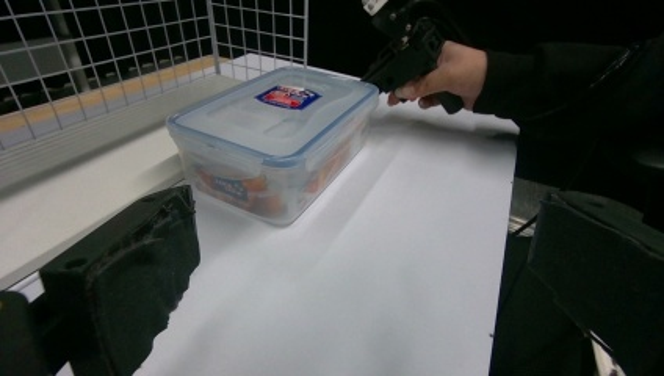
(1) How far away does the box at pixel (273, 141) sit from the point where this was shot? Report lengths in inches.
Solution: 10.1 in
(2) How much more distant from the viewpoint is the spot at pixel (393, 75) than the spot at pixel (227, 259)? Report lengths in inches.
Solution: 4.9 in
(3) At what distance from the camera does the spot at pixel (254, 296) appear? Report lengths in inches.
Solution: 8.7 in
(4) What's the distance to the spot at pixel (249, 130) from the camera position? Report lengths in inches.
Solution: 10.6 in
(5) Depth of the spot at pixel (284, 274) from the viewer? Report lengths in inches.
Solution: 9.4 in
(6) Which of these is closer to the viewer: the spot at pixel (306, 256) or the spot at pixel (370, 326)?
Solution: The spot at pixel (370, 326)
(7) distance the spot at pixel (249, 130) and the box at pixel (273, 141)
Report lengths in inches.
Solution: 1.0 in
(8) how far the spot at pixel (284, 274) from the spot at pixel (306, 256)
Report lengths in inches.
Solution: 0.9 in
